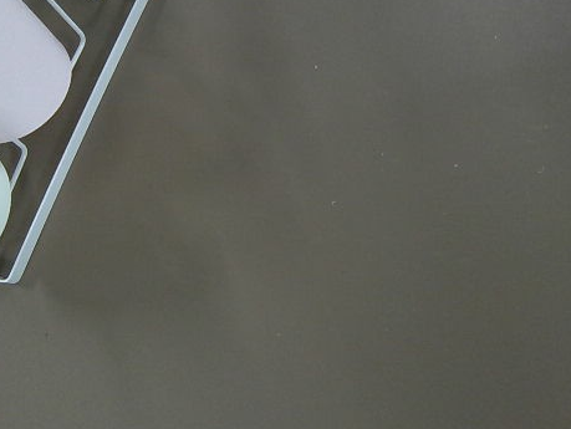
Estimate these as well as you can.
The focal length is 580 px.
If you measured straight from the surface at x=543, y=418 to the surface at x=236, y=320 with a ruler, what would you get?
Approx. 195 millimeters.
Is the surface at x=543, y=418 less than 680 millimeters away from where the picture was taken?
Yes.
What distance separates the surface at x=230, y=345 from the camera?
Approx. 371 millimeters.
Estimate the distance that separates the surface at x=561, y=363 and the surface at x=173, y=253.
Approx. 253 millimeters.
What's the length of the vector from the surface at x=515, y=133 to the surface at x=382, y=241?
Approx. 116 millimeters.
Quick one: depth of the surface at x=173, y=253?
Approx. 381 millimeters.
please estimate depth for the surface at x=561, y=363
Approx. 367 millimeters.
